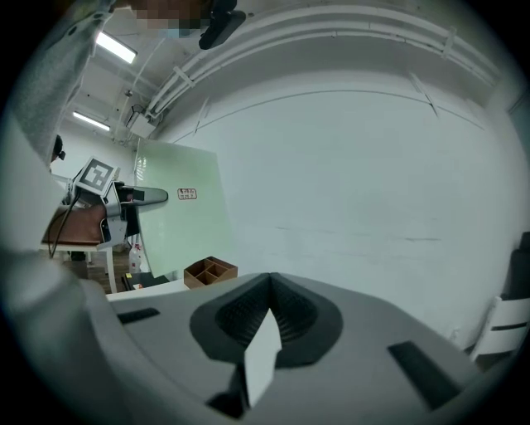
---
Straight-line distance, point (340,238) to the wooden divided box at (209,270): 25.7 inches.
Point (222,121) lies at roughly 44.5 inches from the camera.
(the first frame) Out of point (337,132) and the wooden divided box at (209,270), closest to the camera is the wooden divided box at (209,270).
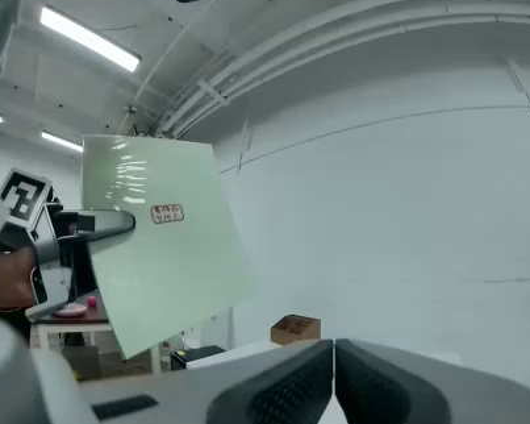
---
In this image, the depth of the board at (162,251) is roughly 11.0 inches.
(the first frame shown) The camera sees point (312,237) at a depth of 25.4 inches.
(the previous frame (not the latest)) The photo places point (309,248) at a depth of 25.3 inches.
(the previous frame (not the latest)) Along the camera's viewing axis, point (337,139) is 25.8 inches out.
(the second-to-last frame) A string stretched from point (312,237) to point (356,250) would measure 9.7 inches.
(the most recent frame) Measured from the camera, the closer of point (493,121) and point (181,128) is point (493,121).
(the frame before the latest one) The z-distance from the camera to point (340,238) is 23.1 inches.
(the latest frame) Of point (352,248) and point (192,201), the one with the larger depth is point (352,248).
